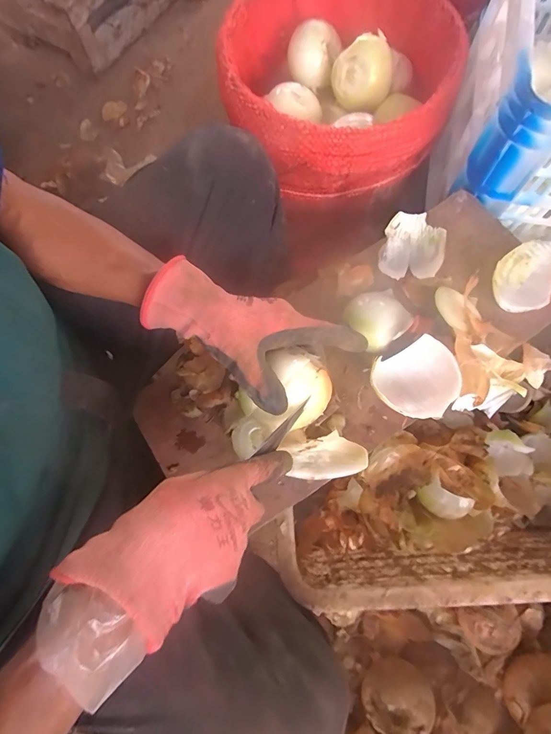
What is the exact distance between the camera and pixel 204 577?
9.42 inches

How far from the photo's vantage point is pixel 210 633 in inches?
11.64

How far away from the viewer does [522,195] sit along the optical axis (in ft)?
1.466

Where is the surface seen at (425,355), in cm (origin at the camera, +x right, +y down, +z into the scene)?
(15.4, -1.2, 38.0)

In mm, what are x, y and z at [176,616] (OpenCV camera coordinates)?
(-62, 157, 232)

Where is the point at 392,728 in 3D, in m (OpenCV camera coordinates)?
(0.141, 0.437, 0.446)

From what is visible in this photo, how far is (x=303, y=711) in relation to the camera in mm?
272

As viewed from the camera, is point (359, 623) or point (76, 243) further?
point (359, 623)

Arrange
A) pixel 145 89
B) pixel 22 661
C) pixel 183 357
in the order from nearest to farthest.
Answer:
pixel 22 661, pixel 183 357, pixel 145 89

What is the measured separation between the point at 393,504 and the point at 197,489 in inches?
13.70

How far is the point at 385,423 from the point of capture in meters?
0.391

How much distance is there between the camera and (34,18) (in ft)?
3.115

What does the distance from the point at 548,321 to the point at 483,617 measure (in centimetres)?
39.1

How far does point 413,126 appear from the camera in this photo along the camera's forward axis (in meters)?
0.436

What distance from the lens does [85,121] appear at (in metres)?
0.947

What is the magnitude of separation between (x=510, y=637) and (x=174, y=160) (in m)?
0.692

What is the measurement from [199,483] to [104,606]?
8.4 cm

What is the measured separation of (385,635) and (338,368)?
42.2cm

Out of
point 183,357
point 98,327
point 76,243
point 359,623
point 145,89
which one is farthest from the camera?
point 145,89

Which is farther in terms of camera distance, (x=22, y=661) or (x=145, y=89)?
(x=145, y=89)

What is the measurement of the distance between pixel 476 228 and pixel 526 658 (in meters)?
0.559

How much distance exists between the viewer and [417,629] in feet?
1.755

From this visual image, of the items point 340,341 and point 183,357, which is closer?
point 340,341
